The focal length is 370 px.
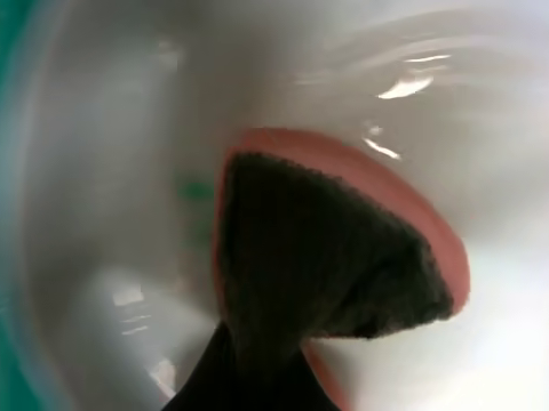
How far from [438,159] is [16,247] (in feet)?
0.359

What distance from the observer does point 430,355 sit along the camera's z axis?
10.3 cm

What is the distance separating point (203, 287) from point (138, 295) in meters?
0.018

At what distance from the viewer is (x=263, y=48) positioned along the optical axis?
81 mm

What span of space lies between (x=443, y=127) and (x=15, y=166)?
0.344ft

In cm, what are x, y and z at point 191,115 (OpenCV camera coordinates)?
(-2.0, -2.1, 8.8)

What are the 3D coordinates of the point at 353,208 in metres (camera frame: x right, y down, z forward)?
(0.019, 0.001, 0.090)

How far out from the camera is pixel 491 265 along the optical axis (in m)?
0.098

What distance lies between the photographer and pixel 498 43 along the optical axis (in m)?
0.081

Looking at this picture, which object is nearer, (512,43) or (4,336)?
(512,43)

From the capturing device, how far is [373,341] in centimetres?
10.2

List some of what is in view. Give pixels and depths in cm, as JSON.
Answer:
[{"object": "sponge", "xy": [319, 251], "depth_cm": 8.5}]

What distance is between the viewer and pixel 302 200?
8.4 cm

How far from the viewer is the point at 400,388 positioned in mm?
106

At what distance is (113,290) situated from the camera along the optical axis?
0.099 meters

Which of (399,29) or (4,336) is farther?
(4,336)

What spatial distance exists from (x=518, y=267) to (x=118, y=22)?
0.114m
